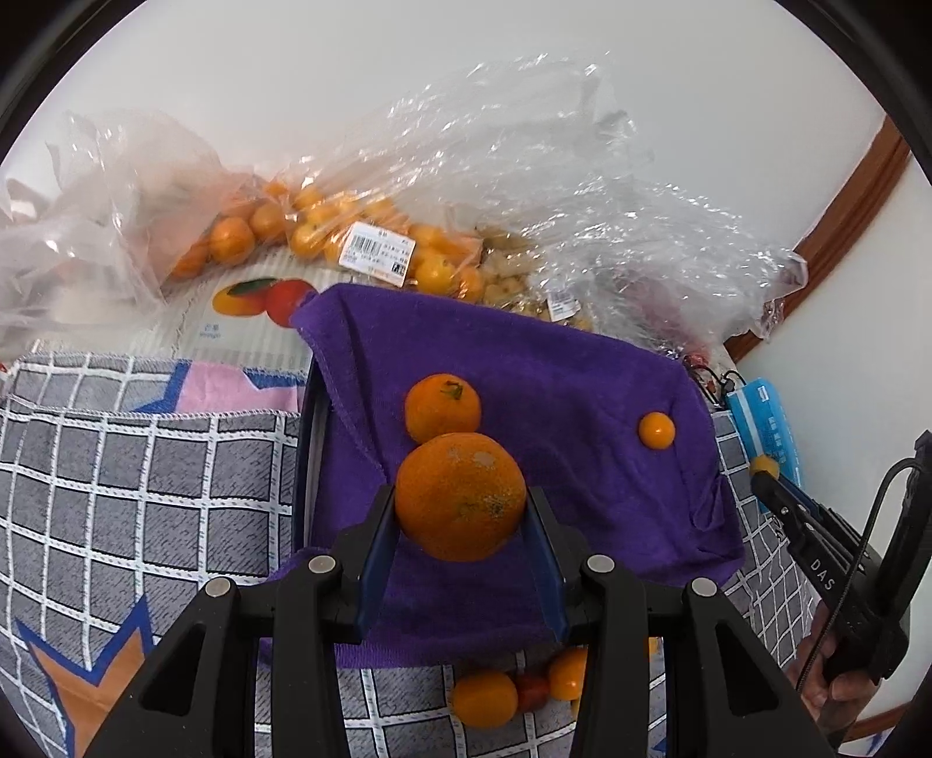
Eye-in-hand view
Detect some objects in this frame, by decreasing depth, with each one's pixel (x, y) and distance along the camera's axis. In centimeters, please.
purple cloth: [618, 438], 26.1 cm
clear plastic bag: [514, 186], 25.1 cm
red fruit: [283, 298], 23.1 cm
red fruit: [533, 691], 13.9 cm

